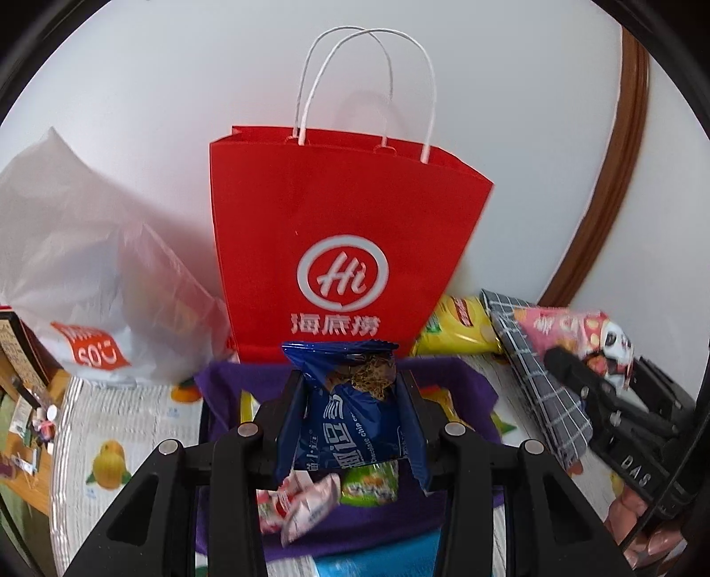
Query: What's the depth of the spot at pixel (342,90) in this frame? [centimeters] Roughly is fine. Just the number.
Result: 23
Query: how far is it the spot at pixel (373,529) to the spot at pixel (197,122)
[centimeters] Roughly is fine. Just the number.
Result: 47
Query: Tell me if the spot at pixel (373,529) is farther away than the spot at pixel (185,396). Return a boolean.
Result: false
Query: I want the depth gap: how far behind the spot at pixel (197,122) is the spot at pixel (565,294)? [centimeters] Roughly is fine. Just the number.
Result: 30
